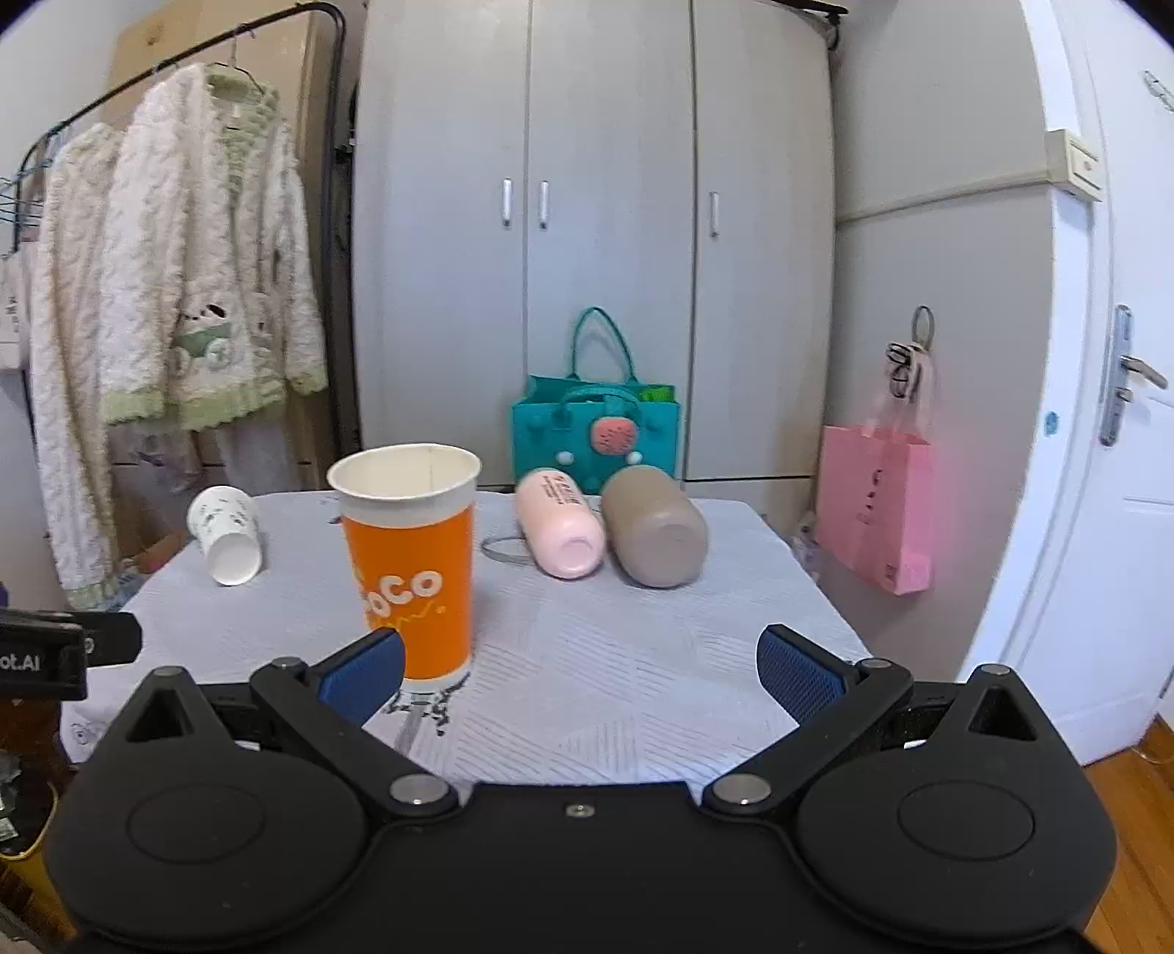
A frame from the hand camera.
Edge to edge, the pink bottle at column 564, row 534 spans 5.9 centimetres.
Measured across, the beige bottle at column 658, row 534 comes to 7.4 centimetres.
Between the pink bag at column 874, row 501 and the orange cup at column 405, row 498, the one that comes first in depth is the orange cup.
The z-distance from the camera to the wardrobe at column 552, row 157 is 92.0 centimetres.
